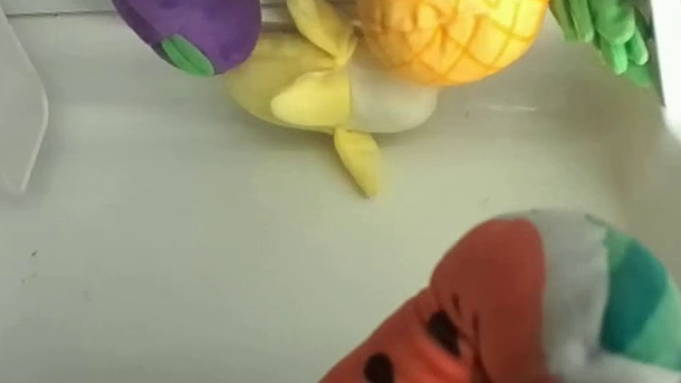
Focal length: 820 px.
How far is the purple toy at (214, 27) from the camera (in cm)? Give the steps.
Actual span ≈ 6.6 cm
Edge pixels: (136, 31), (261, 26)
Span in pixels = √((261 - 136)² + (31 - 26)²) = 125 px
Depth = focal length · actual span / span in pixels = 820 · 6.6 / 125 = 43.3 cm
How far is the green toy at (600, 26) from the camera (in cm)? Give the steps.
Actual span ≈ 4.4 cm
Edge pixels: (560, 28), (649, 24)
Span in pixels = √((649 - 560)² + (28 - 24)²) = 89 px
Depth = focal length · actual span / span in pixels = 820 · 4.4 / 89 = 40.5 cm
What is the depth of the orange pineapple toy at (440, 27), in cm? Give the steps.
Actual span ≈ 8.8 cm
Edge pixels: (363, 31), (542, 23)
Span in pixels = √((542 - 363)² + (31 - 23)²) = 179 px
Depth = focal length · actual span / span in pixels = 820 · 8.8 / 179 = 40.3 cm
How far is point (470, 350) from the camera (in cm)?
15.5
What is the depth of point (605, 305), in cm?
13.6
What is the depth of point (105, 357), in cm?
44.2
